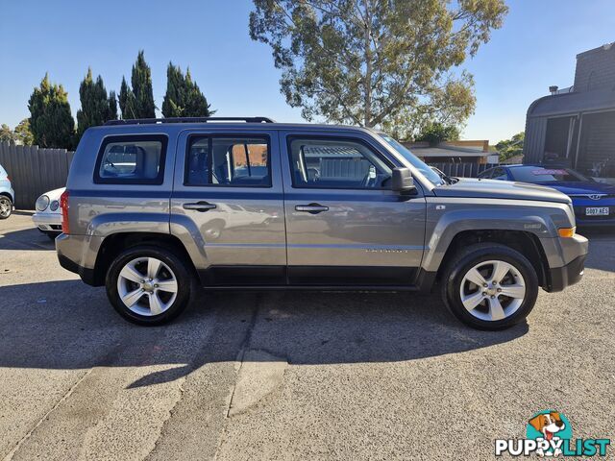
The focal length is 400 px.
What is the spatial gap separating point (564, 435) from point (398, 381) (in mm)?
1018

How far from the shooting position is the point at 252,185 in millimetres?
3648

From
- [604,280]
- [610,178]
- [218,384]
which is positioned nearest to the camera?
[218,384]

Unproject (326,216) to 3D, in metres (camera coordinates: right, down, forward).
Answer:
(0.17, -0.13, 3.56)

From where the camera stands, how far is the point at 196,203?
3.60 m

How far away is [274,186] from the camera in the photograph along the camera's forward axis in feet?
11.9

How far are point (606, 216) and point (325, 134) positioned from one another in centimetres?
652

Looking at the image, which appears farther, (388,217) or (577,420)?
(388,217)

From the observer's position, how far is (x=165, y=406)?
2.62 meters

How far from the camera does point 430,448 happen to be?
88.1 inches

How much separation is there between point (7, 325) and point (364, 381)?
3552 millimetres

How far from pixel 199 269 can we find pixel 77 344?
48.1 inches

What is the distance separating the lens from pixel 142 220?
3621 millimetres

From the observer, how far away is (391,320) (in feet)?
12.8

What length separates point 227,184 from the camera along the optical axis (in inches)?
145

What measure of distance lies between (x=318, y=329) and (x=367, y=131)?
75.8 inches

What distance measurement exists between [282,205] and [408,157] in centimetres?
142

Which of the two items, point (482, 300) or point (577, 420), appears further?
point (482, 300)

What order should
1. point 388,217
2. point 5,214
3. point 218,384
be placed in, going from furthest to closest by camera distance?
1. point 5,214
2. point 388,217
3. point 218,384

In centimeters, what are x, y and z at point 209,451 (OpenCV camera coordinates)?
(-54, 124, 222)

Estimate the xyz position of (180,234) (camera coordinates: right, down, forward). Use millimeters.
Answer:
(-1167, 40, 3643)

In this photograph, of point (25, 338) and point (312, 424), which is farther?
point (25, 338)

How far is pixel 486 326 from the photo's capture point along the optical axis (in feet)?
11.9
